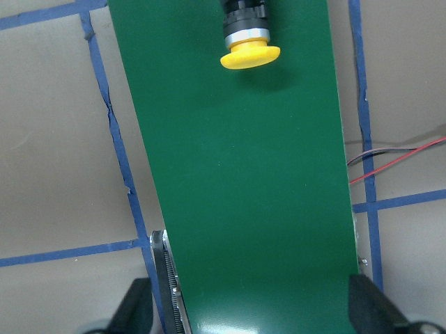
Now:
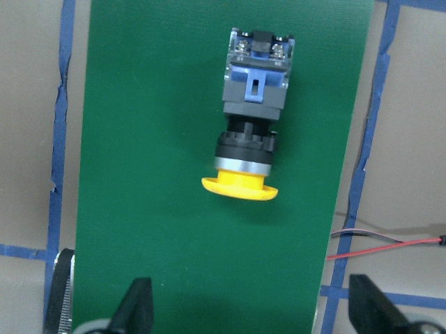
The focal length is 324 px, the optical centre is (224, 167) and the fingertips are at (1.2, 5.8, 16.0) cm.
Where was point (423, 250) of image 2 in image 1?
[436, 150]
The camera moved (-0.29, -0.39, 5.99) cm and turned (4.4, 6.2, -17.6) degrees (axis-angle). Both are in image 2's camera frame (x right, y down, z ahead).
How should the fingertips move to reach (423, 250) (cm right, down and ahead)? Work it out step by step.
Same point in image 1: (436, 150)
Lens distortion: small
With the camera's turn undone = (436, 150) rotated by (-4.4, -6.2, 17.6) degrees = (383, 231)
Parallax in x = 383 − 423 = -40 px
Pixels from centre = 383 − 224 = 159 px
Depth = (focal length × move right − pixels from centre × move ahead) ÷ parallax = (324 × (-0.29) − 159 × 5.99) ÷ (-40) = (-93.96 − 952.41) ÷ (-40) = -1046.37 ÷ (-40) = 26.2 cm
Right of the camera = (x − centre x) × depth ÷ focal length = (423 − 224) × 26.2 ÷ 324 = 16.1 cm
Down from the camera = (y − centre y) × depth ÷ focal length = (250 − 167) × 26.2 ÷ 324 = 6.7 cm
From the fingertips = (right, down, depth) − fingertips = (16.1, 6.7, 26.2) − (1.2, 5.8, 16.0) = (14.9, 0.9, 10.2) cm
Would closing now pinch that exact spot? no
